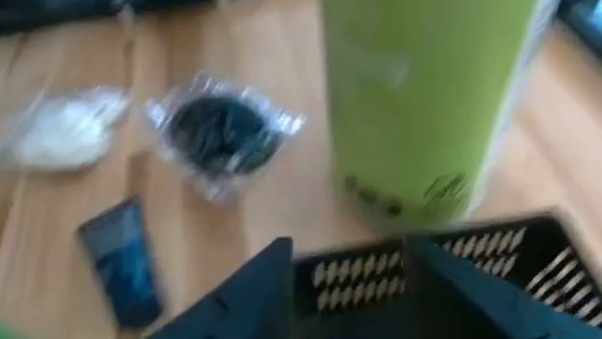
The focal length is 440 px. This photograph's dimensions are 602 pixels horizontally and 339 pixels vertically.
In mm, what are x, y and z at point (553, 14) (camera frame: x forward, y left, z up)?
(423, -247, 152)

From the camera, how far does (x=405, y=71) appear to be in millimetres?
189

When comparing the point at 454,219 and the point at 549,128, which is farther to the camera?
the point at 549,128

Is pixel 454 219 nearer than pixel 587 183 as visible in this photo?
Yes

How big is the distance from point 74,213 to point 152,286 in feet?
0.358

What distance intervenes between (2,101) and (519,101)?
0.464 m

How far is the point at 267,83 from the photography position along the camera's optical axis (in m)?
0.398

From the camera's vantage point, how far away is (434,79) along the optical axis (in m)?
0.186

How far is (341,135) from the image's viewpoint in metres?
0.251

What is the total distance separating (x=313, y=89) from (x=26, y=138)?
0.768 ft

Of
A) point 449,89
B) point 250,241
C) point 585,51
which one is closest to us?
point 449,89

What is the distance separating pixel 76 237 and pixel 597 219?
35.4 cm

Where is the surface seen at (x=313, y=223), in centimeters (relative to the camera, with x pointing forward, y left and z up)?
(30.1, -0.9, -3.7)

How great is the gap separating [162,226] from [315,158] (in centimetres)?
12.2

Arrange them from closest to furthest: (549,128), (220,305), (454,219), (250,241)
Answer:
1. (220,305)
2. (454,219)
3. (250,241)
4. (549,128)

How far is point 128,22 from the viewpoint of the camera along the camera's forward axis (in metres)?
0.478

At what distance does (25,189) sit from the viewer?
34.6cm

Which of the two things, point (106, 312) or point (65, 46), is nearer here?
point (106, 312)

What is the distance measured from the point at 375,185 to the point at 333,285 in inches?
2.47

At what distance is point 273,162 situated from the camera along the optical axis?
0.339 meters

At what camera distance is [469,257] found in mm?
237

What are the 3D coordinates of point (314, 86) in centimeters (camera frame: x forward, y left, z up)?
(39.0, -1.2, 7.3)

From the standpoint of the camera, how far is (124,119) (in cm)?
38.1
